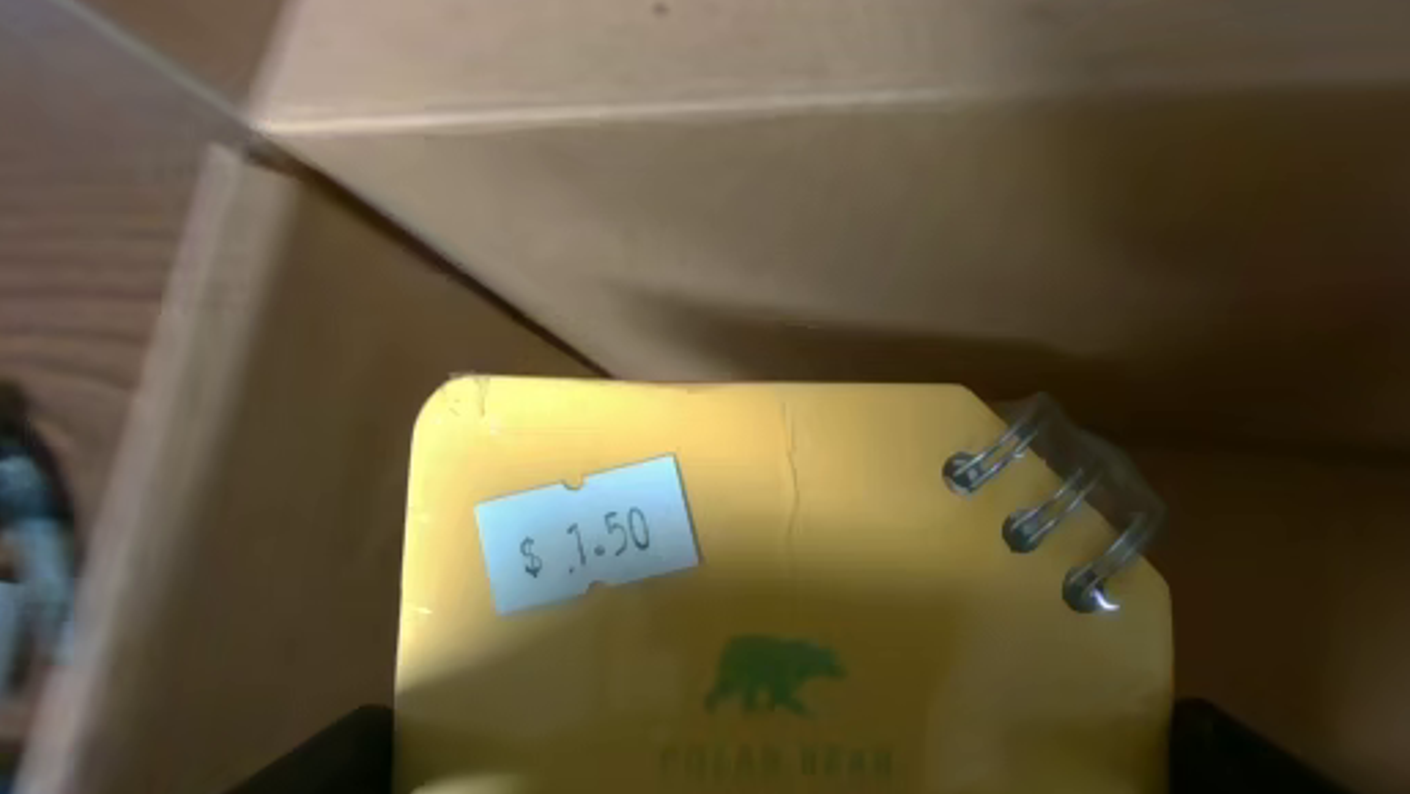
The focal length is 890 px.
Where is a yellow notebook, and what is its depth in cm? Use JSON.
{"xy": [784, 729], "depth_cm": 7.7}
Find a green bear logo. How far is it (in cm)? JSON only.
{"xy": [770, 663], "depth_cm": 7.8}
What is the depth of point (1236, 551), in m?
0.148
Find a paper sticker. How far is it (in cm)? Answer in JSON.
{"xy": [595, 535], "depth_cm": 8.2}
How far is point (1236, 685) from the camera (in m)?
0.142
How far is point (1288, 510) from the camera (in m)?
0.147
